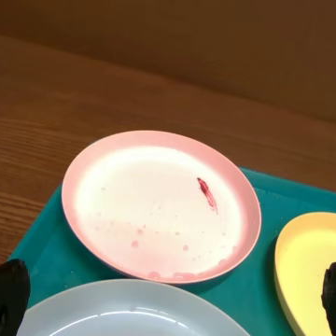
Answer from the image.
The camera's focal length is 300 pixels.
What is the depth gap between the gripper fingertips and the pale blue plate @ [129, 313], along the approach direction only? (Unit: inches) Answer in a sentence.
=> Measured along the approach axis, the fingertips are short of the pale blue plate @ [129, 313] by 2.8 inches.
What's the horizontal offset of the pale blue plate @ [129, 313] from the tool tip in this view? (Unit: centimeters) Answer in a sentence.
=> The sideways correction needed to align the end effector with the pale blue plate @ [129, 313] is 3.2 centimeters to the left.
